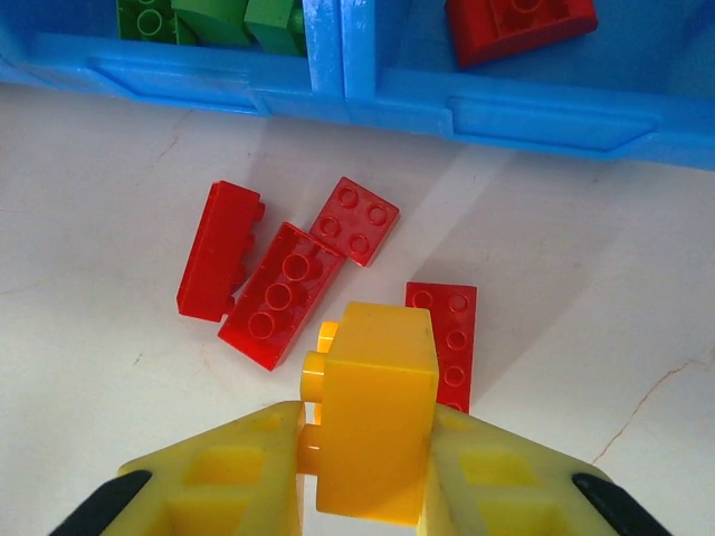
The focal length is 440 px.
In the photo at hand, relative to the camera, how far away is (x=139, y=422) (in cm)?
23.6

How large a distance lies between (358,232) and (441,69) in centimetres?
9.3

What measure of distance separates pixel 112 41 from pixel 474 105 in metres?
0.152

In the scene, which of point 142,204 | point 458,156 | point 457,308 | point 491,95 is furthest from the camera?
point 142,204

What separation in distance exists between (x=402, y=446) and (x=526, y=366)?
15.4 cm

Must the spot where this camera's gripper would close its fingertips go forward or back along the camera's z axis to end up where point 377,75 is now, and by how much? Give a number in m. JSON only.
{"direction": "forward", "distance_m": 0.066}

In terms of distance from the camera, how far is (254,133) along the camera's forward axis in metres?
0.231

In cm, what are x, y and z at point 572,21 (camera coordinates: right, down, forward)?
(9.4, -10.7, 18.8)

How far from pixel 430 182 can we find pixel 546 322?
87mm

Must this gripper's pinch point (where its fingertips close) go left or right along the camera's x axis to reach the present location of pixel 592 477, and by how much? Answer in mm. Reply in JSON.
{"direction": "right", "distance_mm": 33}

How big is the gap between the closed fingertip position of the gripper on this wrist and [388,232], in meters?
0.126

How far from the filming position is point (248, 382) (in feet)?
0.749

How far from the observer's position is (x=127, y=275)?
0.786 ft

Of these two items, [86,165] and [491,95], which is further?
[86,165]

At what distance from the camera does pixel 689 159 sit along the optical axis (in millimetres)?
167

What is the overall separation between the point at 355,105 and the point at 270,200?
77 millimetres

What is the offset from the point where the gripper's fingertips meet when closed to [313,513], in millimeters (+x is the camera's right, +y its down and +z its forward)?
(-23, 91, 128)

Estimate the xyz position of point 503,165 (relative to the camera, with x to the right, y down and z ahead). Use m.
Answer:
(0.072, -0.050, 0.213)

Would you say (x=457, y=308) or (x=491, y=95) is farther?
(x=457, y=308)

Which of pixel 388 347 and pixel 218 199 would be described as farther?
pixel 218 199

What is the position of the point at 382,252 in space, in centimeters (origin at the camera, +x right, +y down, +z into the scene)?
(1.4, -0.8, 22.0)

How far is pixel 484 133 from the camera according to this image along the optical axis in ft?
0.605

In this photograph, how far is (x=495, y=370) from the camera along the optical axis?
0.211 metres

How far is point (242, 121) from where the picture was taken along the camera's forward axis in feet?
0.762

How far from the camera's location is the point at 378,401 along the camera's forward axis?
74 mm

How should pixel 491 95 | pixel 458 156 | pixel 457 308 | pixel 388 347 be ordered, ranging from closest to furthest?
pixel 388 347 → pixel 491 95 → pixel 457 308 → pixel 458 156

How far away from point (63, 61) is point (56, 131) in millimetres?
78
